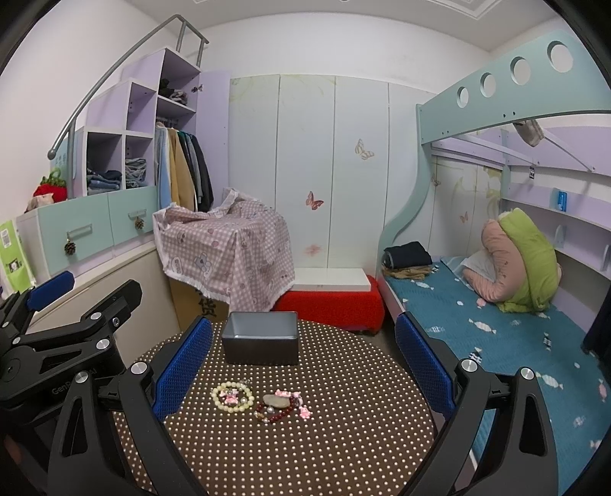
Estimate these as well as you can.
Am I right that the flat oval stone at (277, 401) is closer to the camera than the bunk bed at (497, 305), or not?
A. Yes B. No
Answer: A
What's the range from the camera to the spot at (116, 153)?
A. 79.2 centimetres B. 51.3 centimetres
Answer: A
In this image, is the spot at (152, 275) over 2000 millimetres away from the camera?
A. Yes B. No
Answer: B
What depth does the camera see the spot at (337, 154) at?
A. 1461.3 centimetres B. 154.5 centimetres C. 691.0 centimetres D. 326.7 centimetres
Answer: B
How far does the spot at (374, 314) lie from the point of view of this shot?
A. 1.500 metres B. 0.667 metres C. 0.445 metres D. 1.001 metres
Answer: A
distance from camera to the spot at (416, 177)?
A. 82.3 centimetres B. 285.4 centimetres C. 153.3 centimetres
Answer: C
